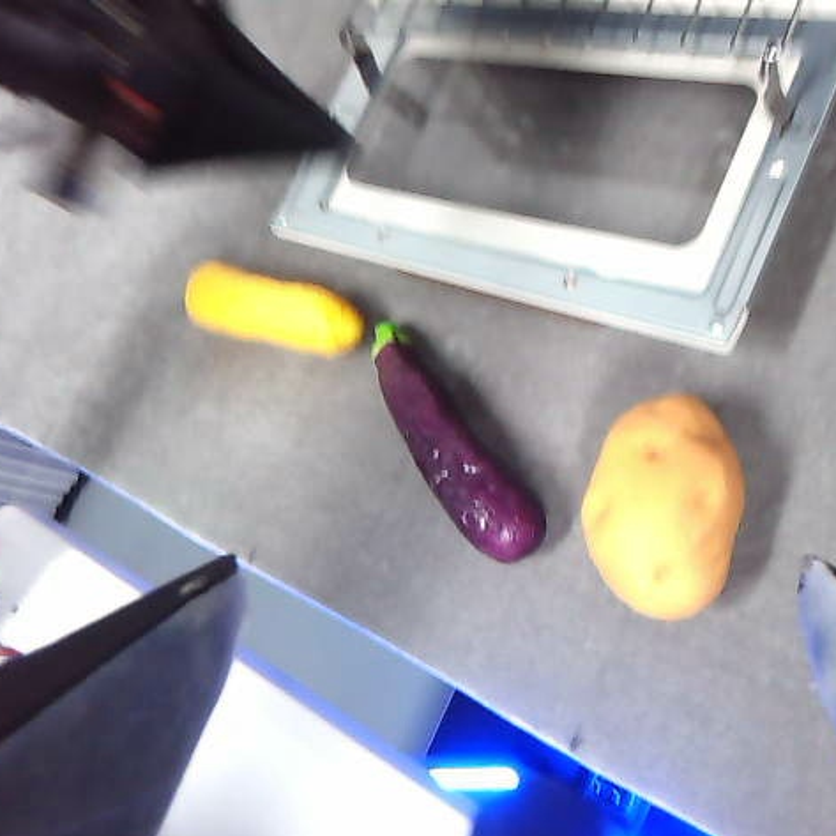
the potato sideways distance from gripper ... Right by 56 mm.
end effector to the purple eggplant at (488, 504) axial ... 215 mm.
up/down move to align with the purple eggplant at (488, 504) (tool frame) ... Down by 97 mm.
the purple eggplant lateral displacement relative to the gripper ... Left by 16 mm.
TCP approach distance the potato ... 166 mm.
